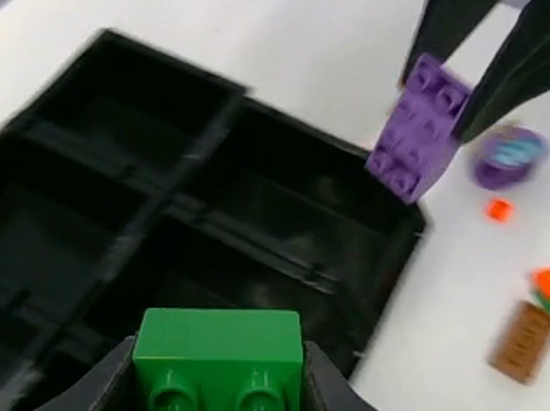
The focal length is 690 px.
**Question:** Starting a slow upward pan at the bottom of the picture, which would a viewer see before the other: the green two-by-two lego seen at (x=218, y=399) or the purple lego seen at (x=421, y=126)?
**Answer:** The green two-by-two lego

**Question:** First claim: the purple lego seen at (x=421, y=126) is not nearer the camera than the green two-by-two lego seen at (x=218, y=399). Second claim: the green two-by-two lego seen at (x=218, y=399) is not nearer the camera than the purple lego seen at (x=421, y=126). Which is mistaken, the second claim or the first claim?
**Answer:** The second claim

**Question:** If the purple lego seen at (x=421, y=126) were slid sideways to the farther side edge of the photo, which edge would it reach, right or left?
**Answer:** Left

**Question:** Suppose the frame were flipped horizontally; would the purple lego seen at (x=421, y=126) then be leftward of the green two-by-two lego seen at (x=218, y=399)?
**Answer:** Yes

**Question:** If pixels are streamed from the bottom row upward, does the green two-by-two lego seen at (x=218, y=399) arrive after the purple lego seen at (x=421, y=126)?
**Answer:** No

